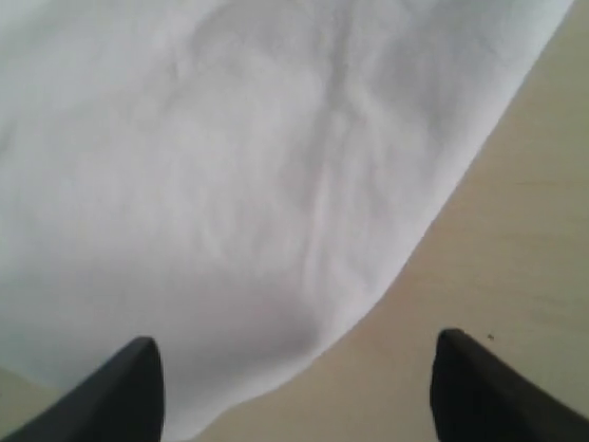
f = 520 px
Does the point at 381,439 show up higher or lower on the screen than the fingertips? lower
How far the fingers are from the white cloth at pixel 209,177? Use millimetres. 78
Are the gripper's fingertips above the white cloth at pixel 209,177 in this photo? no
